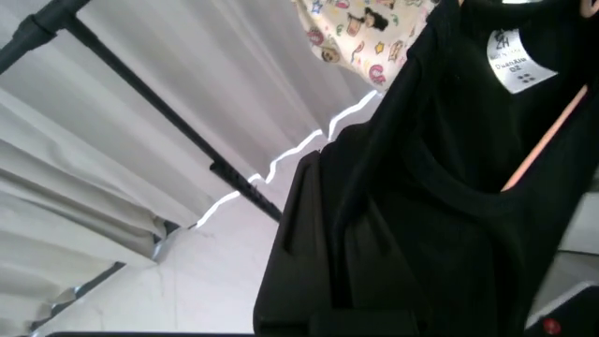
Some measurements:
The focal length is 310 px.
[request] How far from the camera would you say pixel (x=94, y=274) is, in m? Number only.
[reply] 1.75
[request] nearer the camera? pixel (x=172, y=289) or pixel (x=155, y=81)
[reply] pixel (x=155, y=81)
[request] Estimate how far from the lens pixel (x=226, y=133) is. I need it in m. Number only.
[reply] 1.49
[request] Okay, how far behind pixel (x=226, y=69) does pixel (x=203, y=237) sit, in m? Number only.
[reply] 0.35
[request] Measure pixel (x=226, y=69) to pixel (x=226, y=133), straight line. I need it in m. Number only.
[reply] 0.32
